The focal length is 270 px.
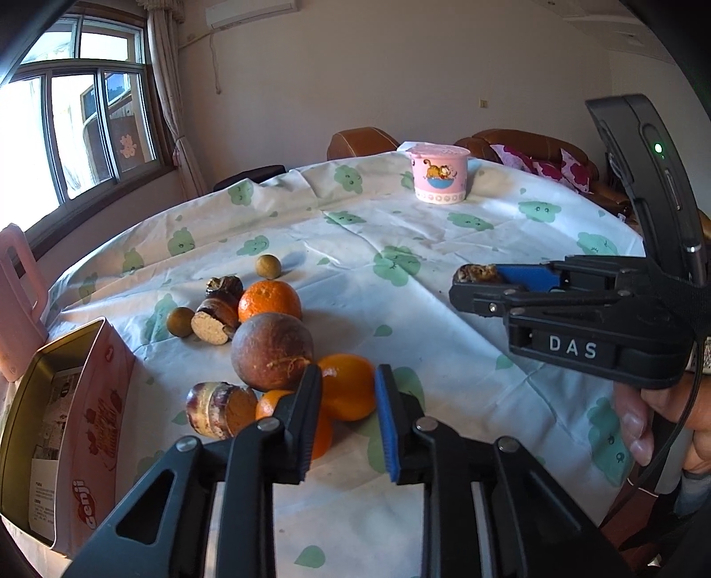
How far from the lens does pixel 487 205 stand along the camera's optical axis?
1.178ft

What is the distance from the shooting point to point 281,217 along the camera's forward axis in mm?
381

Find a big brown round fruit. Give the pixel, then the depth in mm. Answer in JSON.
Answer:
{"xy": [271, 351], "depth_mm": 130}

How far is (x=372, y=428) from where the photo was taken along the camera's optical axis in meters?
0.132

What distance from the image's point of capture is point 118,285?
0.950ft

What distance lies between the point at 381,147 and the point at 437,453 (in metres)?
1.417

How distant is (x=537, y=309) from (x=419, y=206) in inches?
12.92

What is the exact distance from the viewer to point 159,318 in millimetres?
230

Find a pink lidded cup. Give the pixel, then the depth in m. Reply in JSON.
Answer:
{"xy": [439, 178], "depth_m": 0.356}

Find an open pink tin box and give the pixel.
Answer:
(66, 400)

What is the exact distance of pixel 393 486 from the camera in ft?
0.343

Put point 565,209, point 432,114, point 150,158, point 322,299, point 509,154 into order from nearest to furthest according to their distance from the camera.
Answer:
point 322,299 < point 565,209 < point 150,158 < point 509,154 < point 432,114

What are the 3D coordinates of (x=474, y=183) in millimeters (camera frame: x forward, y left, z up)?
(398, -217, 208)

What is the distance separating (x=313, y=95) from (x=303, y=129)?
33.9 centimetres

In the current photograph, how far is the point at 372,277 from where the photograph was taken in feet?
0.774

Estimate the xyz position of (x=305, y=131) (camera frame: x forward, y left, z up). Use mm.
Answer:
(2028, 374, 1524)

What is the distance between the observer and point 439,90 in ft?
6.057

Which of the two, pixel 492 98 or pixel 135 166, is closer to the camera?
pixel 135 166

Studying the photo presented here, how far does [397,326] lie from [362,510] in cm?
12.3

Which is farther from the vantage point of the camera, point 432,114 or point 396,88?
point 432,114
